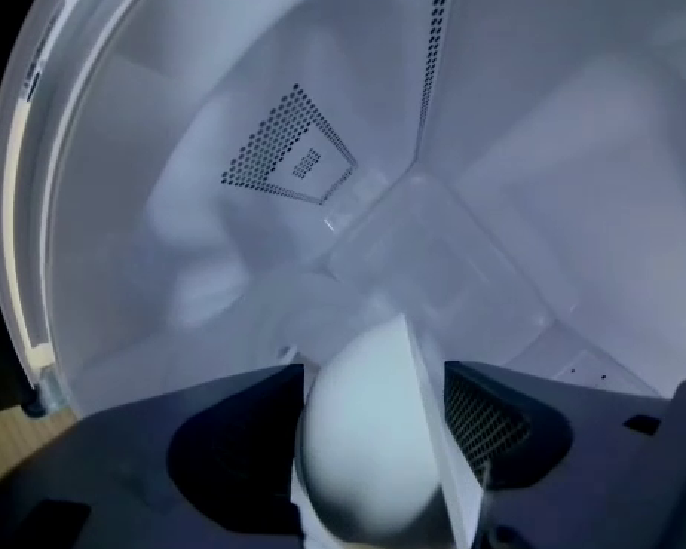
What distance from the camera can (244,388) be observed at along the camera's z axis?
65 mm

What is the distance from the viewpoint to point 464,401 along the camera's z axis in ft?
0.22

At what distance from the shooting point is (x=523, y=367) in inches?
8.67

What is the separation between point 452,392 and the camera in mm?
75

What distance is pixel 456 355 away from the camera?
10.43 inches

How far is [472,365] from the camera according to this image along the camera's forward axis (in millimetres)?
68

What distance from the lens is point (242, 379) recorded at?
0.07m

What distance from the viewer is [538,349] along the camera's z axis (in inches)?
8.57

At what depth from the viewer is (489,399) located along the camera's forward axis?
0.05 meters
